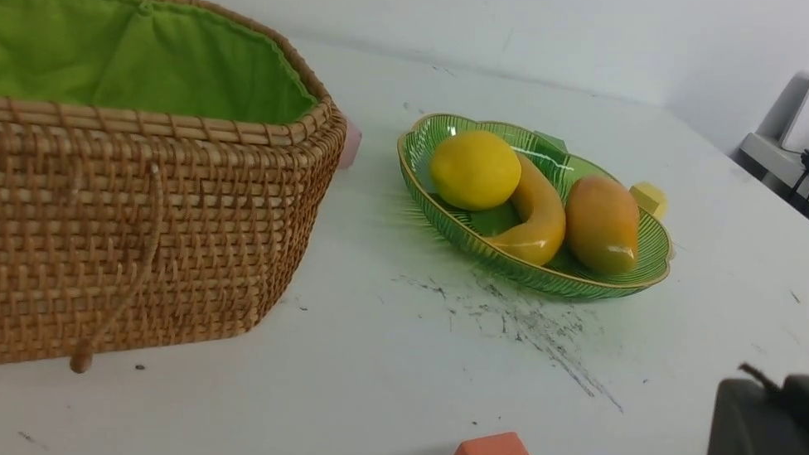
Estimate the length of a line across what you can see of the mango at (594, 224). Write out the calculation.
Physical size ≈ 5.6 cm
Endpoints: (566, 224), (638, 225)
Size in pixels = sqrt((638 - 566)^2 + (225 - 224)^2) = 72 px
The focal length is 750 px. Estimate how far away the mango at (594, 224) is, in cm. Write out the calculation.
Depth = focal length * physical size / size in pixels = 750 * 5.6 / 72 = 58.3 cm
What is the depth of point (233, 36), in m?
0.441
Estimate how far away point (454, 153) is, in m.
0.576
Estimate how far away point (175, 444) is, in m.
0.339
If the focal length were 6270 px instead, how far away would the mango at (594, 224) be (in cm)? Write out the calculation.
Depth = focal length * physical size / size in pixels = 6270 * 5.6 / 72 = 487.7 cm
